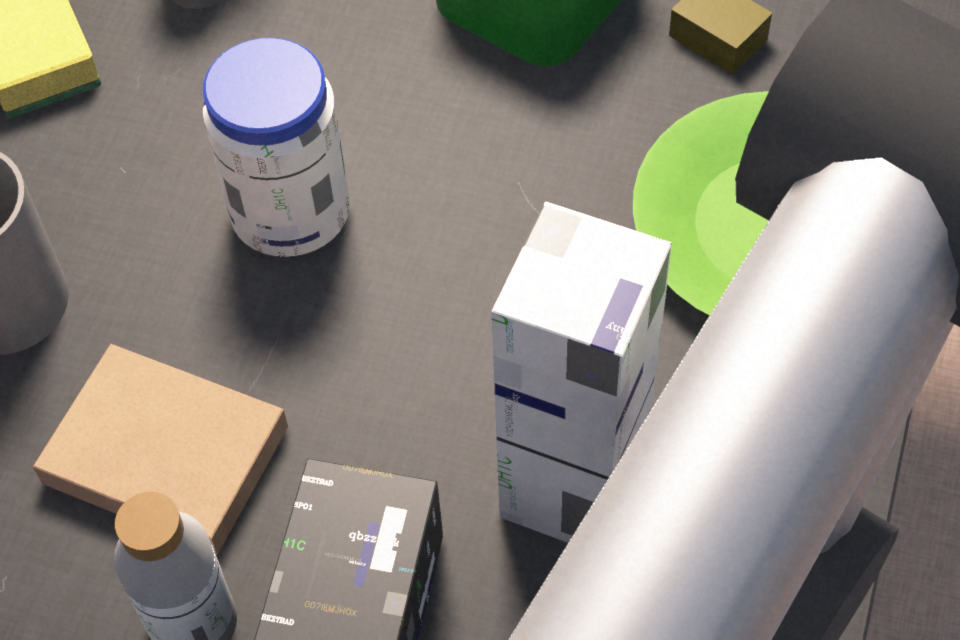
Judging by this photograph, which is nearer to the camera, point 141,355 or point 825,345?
point 825,345

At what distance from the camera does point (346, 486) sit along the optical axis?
2.825 feet

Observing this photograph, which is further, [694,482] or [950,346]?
[950,346]

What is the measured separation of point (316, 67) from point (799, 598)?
41.6cm

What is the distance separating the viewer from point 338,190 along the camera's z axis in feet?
3.26

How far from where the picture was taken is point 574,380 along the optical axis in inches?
30.10

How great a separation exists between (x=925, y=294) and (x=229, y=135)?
0.48 m

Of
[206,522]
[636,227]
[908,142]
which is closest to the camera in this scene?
[908,142]

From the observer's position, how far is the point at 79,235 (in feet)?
3.38

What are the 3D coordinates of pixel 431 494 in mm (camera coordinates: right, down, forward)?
(-25, 88, 857)

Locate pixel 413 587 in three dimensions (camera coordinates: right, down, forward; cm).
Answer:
(-3.3, 13.3, 83.9)

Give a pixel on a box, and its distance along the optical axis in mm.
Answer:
(162, 441), 930 mm

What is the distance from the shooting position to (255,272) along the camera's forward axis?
101.4cm

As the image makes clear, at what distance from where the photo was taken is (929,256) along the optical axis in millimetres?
554

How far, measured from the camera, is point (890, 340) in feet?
1.78

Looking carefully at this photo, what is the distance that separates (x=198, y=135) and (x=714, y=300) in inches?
13.52

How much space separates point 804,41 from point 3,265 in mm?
513

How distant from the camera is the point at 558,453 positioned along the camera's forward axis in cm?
83.1
